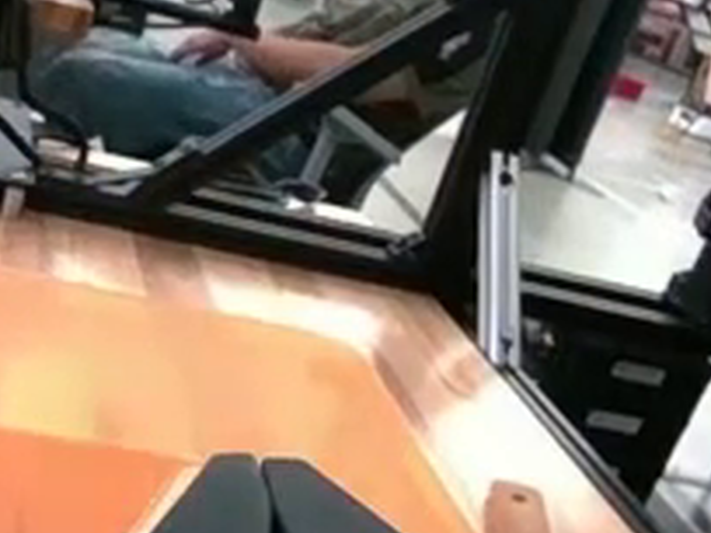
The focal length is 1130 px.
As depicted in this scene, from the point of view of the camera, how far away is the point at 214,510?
0.091 m

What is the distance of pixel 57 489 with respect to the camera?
43.5 centimetres

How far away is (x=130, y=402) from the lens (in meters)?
0.494

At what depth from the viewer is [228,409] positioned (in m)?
0.505

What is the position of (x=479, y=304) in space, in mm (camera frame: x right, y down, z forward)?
(82, 28, 817)

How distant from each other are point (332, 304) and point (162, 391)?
0.293 m

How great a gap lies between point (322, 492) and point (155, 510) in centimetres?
36.5

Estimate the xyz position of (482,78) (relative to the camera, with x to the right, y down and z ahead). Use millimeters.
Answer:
(87, -135, 855)

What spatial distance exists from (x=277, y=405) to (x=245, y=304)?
0.731ft

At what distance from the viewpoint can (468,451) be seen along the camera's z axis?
62.9 centimetres

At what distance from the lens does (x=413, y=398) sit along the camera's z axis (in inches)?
26.41

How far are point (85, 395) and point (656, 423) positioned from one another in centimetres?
56.8

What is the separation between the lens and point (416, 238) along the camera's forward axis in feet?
2.934

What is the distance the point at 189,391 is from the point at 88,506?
0.084 meters

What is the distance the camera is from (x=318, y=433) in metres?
0.511

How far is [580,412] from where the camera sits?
0.910 meters

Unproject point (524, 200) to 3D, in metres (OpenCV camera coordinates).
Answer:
(0.124, -0.049, 0.901)
